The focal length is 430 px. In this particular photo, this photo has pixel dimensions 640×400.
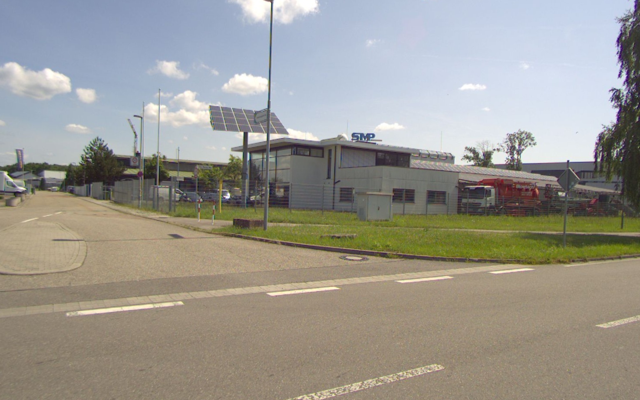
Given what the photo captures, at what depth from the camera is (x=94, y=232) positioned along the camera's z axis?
43.7ft

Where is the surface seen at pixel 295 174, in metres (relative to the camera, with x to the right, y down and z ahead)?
(-2.64, -2.52, 44.14)

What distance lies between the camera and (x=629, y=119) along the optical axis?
81.6ft

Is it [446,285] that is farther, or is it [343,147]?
[343,147]

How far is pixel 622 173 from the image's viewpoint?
24023 millimetres

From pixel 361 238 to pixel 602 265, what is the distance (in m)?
6.40

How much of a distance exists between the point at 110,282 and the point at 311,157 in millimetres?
38430

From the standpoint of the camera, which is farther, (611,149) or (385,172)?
(385,172)

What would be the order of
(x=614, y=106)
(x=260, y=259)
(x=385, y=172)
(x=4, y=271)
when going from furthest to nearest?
1. (x=385, y=172)
2. (x=614, y=106)
3. (x=260, y=259)
4. (x=4, y=271)

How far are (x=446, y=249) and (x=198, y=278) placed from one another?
24.3ft

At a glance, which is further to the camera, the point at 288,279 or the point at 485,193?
the point at 485,193

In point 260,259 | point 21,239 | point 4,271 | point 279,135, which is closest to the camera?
point 4,271

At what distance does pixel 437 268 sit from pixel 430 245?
238 centimetres

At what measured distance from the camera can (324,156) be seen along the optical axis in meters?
45.5

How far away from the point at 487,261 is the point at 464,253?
0.60 metres

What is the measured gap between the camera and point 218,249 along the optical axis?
437 inches

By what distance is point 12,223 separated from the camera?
46.9 feet

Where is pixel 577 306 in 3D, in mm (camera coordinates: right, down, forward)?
(3986, 1590, 6819)

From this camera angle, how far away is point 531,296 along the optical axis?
745 cm

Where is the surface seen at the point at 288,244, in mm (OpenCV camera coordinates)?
(-971, 1274, 12817)

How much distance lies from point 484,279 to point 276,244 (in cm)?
579

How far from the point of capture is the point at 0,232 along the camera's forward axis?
39.4 ft

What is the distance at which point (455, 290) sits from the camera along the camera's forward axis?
776 centimetres
